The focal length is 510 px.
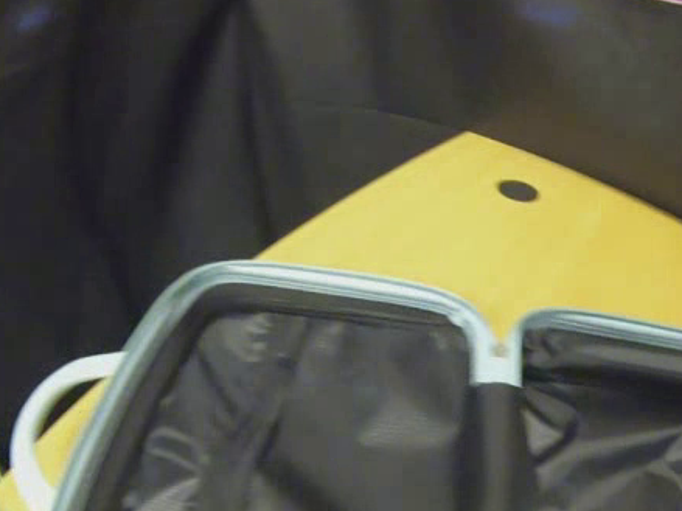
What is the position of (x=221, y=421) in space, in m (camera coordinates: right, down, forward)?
(-0.074, 0.105, 0.272)

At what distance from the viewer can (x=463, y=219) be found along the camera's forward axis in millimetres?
526

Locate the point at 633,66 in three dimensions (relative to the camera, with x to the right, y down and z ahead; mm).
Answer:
(313, -281, 479)

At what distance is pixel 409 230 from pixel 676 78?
1.232ft

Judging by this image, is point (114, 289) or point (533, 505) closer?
point (533, 505)

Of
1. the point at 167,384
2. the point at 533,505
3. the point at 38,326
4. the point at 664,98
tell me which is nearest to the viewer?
the point at 533,505

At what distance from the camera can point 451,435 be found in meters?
0.252

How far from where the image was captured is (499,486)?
0.666 feet

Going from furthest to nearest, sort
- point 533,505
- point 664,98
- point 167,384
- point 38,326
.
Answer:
point 38,326
point 664,98
point 167,384
point 533,505

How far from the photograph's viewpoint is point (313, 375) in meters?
0.301

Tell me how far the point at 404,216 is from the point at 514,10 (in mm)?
342

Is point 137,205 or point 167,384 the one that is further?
point 137,205

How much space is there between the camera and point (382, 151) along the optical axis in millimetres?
804

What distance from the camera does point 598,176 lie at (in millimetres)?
603

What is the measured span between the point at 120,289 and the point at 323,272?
573 mm

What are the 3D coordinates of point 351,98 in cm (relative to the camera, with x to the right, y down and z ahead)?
(0.5, -28.8, 76.8)

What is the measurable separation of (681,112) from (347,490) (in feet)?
1.881

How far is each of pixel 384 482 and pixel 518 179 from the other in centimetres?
49.7

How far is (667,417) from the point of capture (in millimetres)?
289

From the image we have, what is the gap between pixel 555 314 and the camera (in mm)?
305

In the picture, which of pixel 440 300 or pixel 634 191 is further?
pixel 634 191

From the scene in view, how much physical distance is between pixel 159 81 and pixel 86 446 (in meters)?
0.615

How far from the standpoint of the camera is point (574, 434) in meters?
0.289
